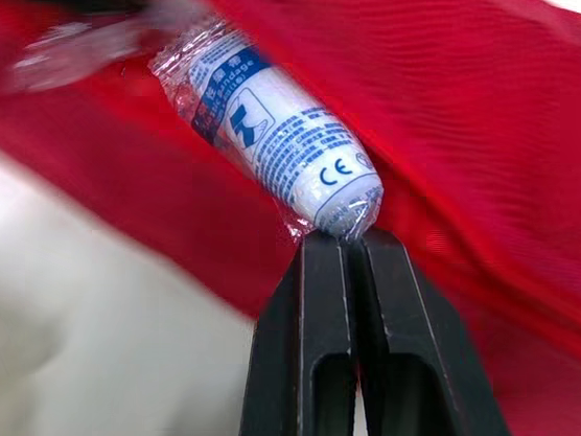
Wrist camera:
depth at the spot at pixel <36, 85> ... 0.114 m.
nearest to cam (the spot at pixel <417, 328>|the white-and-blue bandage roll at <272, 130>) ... The spot at pixel <417, 328>.
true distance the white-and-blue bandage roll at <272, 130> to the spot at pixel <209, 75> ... 0.024 m.
